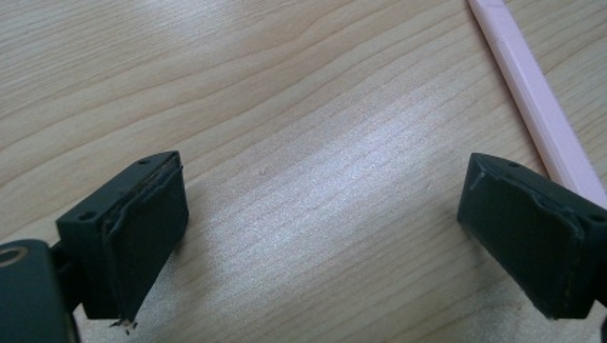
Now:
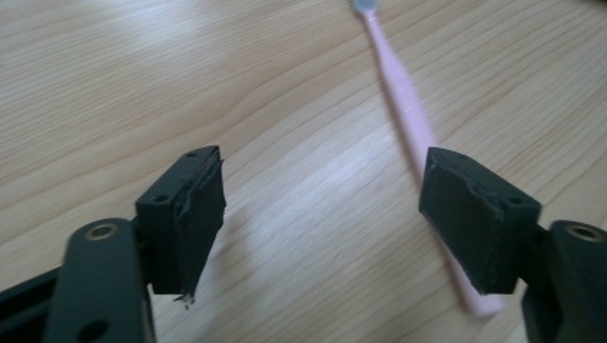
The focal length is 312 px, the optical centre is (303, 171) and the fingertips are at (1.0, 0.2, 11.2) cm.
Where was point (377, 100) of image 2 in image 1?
[464, 31]
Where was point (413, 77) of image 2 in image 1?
[511, 5]
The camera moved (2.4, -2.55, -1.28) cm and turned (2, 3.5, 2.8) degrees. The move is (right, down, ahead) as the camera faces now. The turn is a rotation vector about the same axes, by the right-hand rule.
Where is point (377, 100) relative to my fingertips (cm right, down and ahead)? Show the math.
Same point in image 1: (464, 31)
Lens distortion: small
Without the rotation = (464, 31) rotated by (-2, -3.5, -2.8) degrees = (432, 41)
Shift in y = 41 - 100 = -59 px
Pixels from centre = 41 - 171 = -130 px
Depth = (focal length · move down - pixels from centre · move ahead) / shift = (312 · (-2.55) - (-130) · (-1.28)) / (-59) = (-795.6 - 166.4) / (-59) = -962 / (-59) = 16.3 cm
Right of the camera = (x - centre x) · depth / focal length = (377 - 303) · 16.3 / 312 = 3.9 cm
Down from the camera = (y - centre y) · depth / focal length = (100 - 171) · 16.3 / 312 = -3.7 cm
Offset = (right, down, depth) - fingertips = (3.9, -3.7, 16.3) - (1.0, 0.2, 11.2) = (2.9, -3.9, 5.1) cm
Between the fingers? no
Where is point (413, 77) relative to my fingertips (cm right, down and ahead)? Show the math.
Same point in image 1: (511, 5)
Lens distortion: small
Without the rotation = (511, 5) rotated by (-2, -3.5, -2.8) degrees = (474, 16)
Shift in x = 474 - 413 = 61 px
Pixels from centre = 474 - 303 = 171 px
Depth = (focal length · move right - pixels from centre · move ahead) / shift = (312 · 2.4 - 171 · (-1.28)) / 61 = (748.8 - (-218.88)) / 61 = 967.68 / 61 = 15.9 cm
Right of the camera = (x - centre x) · depth / focal length = (413 - 303) · 15.9 / 312 = 5.6 cm
Down from the camera = (y - centre y) · depth / focal length = (77 - 171) · 15.9 / 312 = -4.8 cm
Offset = (right, down, depth) - fingertips = (5.6, -4.8, 15.9) - (1.0, 0.2, 11.2) = (4.6, -5.0, 4.7) cm
Between the fingers? no
